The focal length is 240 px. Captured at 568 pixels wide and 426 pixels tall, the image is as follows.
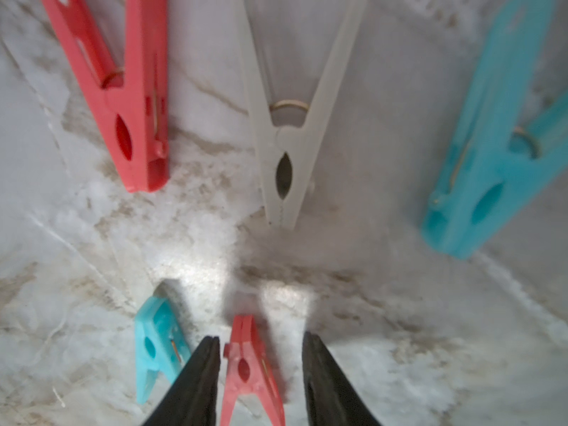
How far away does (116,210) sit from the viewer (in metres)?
0.085

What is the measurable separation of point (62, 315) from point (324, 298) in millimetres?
126

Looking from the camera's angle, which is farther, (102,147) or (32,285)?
(32,285)

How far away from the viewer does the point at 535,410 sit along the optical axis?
0.101 meters

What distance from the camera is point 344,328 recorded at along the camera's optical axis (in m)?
0.096

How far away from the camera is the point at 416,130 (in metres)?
0.069

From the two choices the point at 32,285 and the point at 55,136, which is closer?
the point at 55,136

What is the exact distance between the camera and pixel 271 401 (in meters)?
0.098

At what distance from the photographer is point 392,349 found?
0.097 m

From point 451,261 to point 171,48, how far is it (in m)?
0.105

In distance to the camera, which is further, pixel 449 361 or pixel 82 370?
pixel 82 370

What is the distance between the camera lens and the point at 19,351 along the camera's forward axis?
12.2 cm

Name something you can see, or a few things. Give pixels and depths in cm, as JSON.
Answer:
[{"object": "red clothespin", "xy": [250, 371], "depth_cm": 9.7}]

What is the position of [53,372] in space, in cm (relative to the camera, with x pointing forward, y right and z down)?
(12.6, -13.3, 8.6)

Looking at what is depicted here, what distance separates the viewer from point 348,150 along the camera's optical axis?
0.072 meters

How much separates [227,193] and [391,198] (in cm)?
5.2

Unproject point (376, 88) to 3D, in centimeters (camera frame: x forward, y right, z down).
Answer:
(6.6, 2.4, -3.1)

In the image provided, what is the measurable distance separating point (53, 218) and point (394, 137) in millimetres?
128
